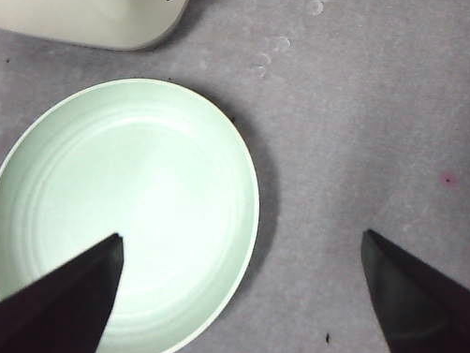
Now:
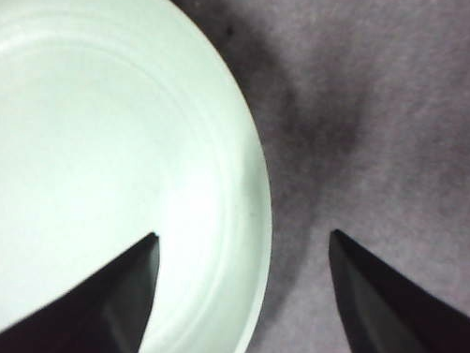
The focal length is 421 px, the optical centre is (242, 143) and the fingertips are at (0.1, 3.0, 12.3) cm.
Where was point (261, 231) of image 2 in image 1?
[252, 213]
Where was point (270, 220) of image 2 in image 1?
[258, 203]
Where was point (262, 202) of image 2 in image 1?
[254, 194]
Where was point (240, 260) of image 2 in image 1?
[241, 231]
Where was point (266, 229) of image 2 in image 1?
[255, 212]
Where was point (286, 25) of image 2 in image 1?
[262, 116]
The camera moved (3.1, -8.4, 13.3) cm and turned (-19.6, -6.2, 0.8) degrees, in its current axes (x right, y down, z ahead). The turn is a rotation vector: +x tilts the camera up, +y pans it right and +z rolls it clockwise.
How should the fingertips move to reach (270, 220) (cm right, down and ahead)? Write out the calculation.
Same point in image 1: (258, 203)
Lens distortion: small
With the camera's turn undone = (258, 203) rotated by (19.6, 6.2, -0.8) degrees = (305, 57)
Parallax in y = 57 − 220 = -163 px
Pixels from centre = 57 − 143 = -86 px
Depth = (focal length × move down − pixels from centre × move ahead) ÷ parallax = (421 × (-8.4) − (-86) × 13.3) ÷ (-163) = (-3536.4 − (-1143.8)) ÷ (-163) = -2392.6 ÷ (-163) = 14.7 cm
Right of the camera = (x − centre x) × depth ÷ focal length = (270 − 242) × 14.7 ÷ 421 = 1.0 cm
Down from the camera = (y − centre y) × depth ÷ focal length = (220 − 143) × 14.7 ÷ 421 = 2.7 cm
Offset = (right, down, depth) − fingertips = (1.0, 2.7, 14.7) − (0.1, 3.0, 12.3) = (0.9, -0.3, 2.4) cm
Between the fingers? no
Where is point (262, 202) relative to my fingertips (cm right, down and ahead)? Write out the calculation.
Same point in image 1: (254, 194)
Lens distortion: small
With the camera's turn undone = (254, 194) rotated by (19.6, 6.2, -0.8) degrees = (301, 47)
Parallax in y = 47 − 202 = -155 px
Pixels from centre = 47 − 143 = -96 px
Depth = (focal length × move down − pixels from centre × move ahead) ÷ parallax = (421 × (-8.4) − (-96) × 13.3) ÷ (-155) = (-3536.4 − (-1276.8)) ÷ (-155) = -2259.6 ÷ (-155) = 14.6 cm
Right of the camera = (x − centre x) × depth ÷ focal length = (262 − 242) × 14.6 ÷ 421 = 0.7 cm
Down from the camera = (y − centre y) × depth ÷ focal length = (202 − 143) × 14.6 ÷ 421 = 2.0 cm
Offset = (right, down, depth) − fingertips = (0.7, 2.0, 14.6) − (0.1, 3.0, 12.3) = (0.6, -1.0, 2.3) cm
Between the fingers? no
